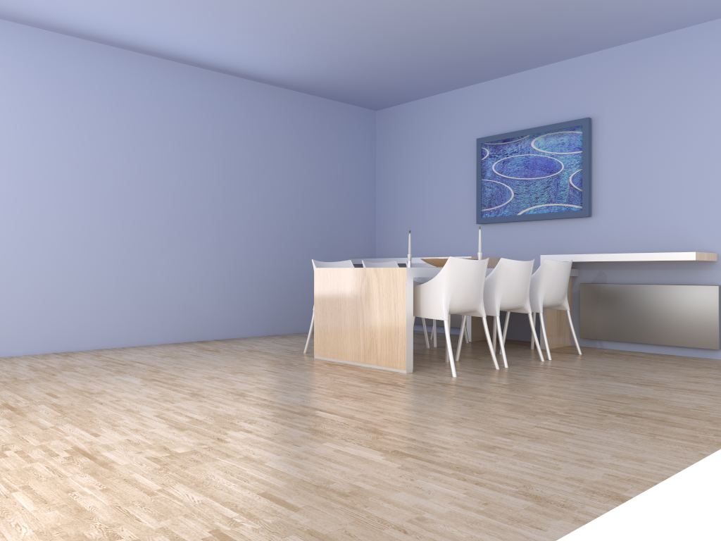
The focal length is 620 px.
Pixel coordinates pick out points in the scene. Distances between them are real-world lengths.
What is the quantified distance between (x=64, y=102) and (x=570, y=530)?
521 cm

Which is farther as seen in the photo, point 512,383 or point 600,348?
point 600,348

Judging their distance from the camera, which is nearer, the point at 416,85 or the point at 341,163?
the point at 416,85

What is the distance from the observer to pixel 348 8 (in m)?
4.76

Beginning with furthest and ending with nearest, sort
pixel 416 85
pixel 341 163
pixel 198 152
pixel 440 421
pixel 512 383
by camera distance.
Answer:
pixel 341 163, pixel 416 85, pixel 198 152, pixel 512 383, pixel 440 421

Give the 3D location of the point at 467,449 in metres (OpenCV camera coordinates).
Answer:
(0.41, 0.69, 2.42)

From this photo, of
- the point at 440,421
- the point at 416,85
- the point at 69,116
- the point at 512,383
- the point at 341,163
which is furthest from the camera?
the point at 341,163

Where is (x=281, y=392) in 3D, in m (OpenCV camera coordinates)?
(-0.45, 0.70, 3.55)

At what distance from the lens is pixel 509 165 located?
6292 millimetres

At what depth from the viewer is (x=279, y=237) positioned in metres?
6.81

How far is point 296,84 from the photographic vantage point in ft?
22.1

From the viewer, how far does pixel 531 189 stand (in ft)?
20.0

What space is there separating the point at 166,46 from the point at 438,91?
2939 millimetres

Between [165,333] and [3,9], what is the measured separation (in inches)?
117

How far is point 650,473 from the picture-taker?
214 centimetres

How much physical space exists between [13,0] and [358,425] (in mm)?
4148

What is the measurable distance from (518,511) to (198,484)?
3.28 feet

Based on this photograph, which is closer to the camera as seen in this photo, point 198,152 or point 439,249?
point 198,152

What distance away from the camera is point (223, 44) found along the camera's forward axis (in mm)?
5534

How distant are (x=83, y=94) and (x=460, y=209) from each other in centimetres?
387

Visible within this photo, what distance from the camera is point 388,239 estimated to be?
301 inches

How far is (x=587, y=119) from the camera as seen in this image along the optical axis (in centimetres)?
568

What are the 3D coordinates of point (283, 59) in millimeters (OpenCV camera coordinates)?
(-731, -1999, 5918)
